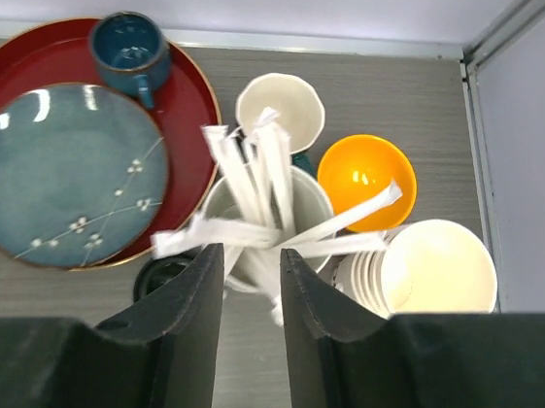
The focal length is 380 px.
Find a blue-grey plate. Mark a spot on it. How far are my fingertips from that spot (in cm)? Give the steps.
Where the fingertips would meet: at (249, 257), depth ≈ 14.9 cm
Blue-grey plate: at (66, 178), depth ≈ 42.2 cm
Forward = object depth − fingertip depth = 42.2 − 14.9 = 27.3 cm
Right of the fingertips ≈ -21.0 cm
Down from the fingertips ≈ -5.5 cm
Distance = √(forward² + right² + down²) = √(27.3² + (-21.0)² + (-5.5)²) = 34.9 cm
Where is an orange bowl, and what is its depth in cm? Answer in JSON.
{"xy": [359, 165], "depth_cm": 44.2}
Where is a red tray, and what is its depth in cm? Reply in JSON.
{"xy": [51, 53], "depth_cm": 46.1}
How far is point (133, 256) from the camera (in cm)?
39.9
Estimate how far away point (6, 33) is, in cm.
47.5
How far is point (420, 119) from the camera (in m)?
0.50
